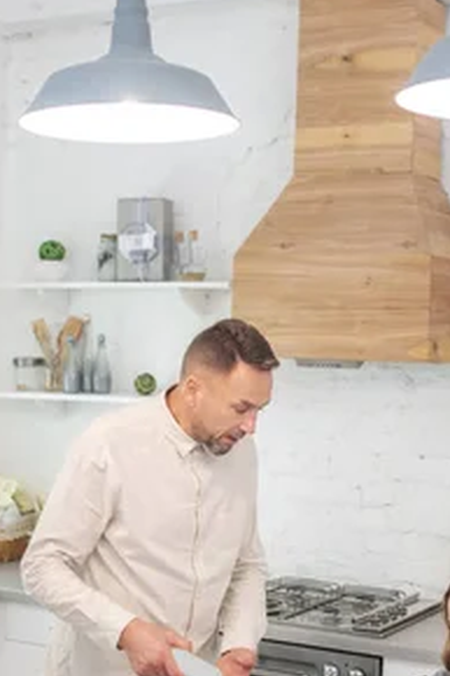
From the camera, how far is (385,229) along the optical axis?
437cm

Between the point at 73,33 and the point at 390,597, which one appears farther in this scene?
the point at 73,33

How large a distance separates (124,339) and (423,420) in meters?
1.26

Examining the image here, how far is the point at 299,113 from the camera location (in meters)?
4.61

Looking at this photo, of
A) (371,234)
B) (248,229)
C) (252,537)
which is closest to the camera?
(252,537)

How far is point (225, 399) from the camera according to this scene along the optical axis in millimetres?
3244

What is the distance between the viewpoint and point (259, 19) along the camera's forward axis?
5.13m

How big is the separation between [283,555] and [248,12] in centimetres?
195

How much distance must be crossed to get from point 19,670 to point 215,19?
2432 mm

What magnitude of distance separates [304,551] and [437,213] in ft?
4.30

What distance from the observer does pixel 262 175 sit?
5.13m

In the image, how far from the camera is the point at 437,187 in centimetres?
465

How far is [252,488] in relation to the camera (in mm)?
3487

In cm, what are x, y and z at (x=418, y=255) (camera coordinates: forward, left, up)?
(430, -58, 25)

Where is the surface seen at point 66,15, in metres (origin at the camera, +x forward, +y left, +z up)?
(5.40, 0.59, 1.21)

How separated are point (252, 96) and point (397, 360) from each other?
4.28ft

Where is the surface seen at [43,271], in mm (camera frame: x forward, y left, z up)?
(5451, 696, 253)

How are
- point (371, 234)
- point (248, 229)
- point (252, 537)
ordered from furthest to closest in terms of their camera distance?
point (248, 229)
point (371, 234)
point (252, 537)

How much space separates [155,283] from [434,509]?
1287 mm

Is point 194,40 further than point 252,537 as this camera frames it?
Yes

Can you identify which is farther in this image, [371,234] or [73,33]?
[73,33]

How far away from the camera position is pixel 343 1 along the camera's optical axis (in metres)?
4.54

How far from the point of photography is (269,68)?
511cm
